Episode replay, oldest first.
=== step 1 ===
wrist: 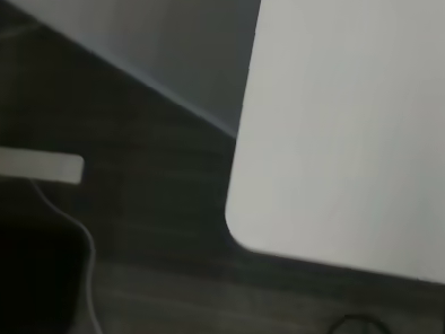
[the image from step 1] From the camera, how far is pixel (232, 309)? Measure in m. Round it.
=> about 1.5 m
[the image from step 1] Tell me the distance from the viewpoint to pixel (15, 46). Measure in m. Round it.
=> about 1.8 m
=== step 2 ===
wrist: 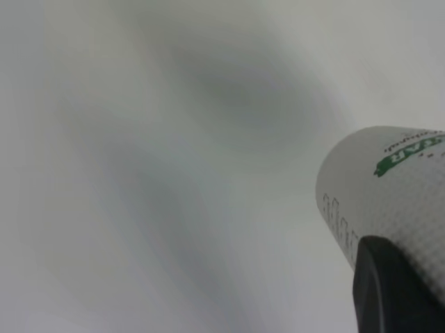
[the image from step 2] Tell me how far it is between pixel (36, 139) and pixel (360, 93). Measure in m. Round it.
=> about 0.3 m
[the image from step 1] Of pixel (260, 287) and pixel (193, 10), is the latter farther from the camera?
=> no
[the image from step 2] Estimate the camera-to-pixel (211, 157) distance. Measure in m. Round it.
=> about 0.4 m
